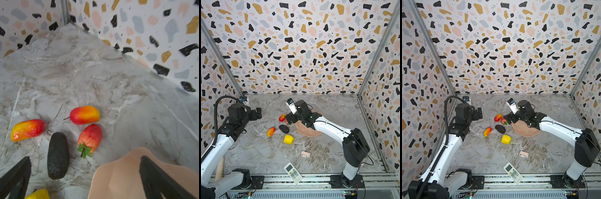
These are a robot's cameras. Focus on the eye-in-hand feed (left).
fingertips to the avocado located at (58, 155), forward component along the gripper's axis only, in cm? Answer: 10.2 cm
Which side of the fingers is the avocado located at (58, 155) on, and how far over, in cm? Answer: left: 5.7 cm
